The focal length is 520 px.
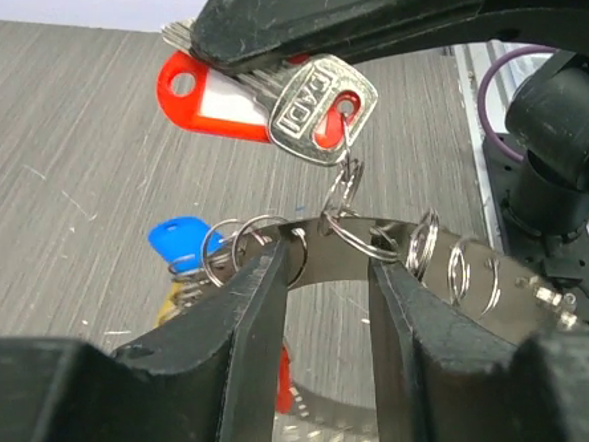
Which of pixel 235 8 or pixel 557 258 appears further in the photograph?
pixel 557 258

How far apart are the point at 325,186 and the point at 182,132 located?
150mm

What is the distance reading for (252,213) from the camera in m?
0.433

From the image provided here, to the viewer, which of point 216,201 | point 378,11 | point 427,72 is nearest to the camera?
point 378,11

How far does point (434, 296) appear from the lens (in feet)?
0.328

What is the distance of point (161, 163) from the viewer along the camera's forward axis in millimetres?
470

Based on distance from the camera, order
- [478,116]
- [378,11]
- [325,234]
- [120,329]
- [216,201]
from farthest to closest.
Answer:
[478,116], [216,201], [120,329], [325,234], [378,11]

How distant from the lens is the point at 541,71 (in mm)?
329

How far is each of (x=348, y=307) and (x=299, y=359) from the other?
5.2 cm

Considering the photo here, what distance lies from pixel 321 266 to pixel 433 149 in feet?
1.208

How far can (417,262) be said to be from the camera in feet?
0.461

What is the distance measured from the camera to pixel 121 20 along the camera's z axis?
639 millimetres

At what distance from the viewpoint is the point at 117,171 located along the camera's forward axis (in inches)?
18.21

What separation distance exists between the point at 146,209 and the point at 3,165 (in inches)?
5.62

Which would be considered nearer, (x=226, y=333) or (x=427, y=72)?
(x=226, y=333)

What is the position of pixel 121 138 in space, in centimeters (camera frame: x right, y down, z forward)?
(-16.0, -7.7, 49.1)

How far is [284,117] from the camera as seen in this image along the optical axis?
0.380 ft

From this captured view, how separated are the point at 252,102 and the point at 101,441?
8.8 cm

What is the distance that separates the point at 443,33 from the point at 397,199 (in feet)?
1.047

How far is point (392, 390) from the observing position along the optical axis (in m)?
0.095

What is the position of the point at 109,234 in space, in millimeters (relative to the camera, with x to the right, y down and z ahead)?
(-144, 10, 419)

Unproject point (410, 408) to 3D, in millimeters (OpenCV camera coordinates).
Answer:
(16, 26, 73)

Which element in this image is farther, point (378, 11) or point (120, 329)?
point (120, 329)
